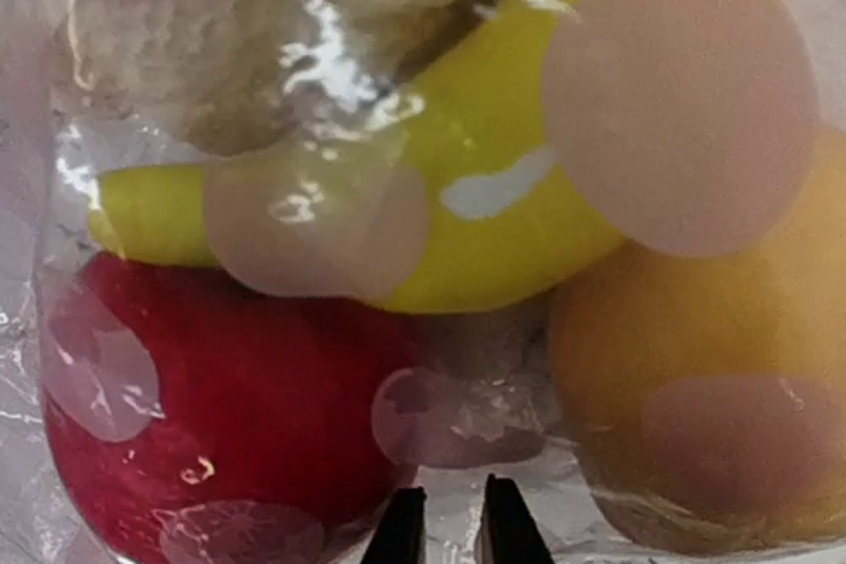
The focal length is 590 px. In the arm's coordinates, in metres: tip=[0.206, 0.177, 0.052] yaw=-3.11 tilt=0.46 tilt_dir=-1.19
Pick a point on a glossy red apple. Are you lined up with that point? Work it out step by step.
Glossy red apple: at (217, 453)
Spot straight below the gripper: (480, 412)
Offset right in the picture ~ -0.029 m
Offset up in the picture ~ 0.019 m (as if seen from straight overhead; perspective puts the point's pixel below the landing spot)
Picture right, in the arm's axes = (cos(yaw), sin(yaw)) = (cos(-3.11), sin(-3.11)) = (-1.000, -0.032)
Picture up, in the arm's axes = (-sin(yaw), cos(yaw)) = (0.032, -1.000)
Move = offset right * picture right + offset up * picture up = -0.029 * (-1.000, -0.032) + 0.019 * (0.032, -1.000) = (0.030, -0.018) m
New position = tip + move = (0.206, 0.177) + (0.030, -0.018) = (0.236, 0.159) m
Distance to move = sqrt(0.030**2 + (-0.018)**2) = 0.035 m
Lined up (within 0.02 m)? 0.035 >= 0.02, so no
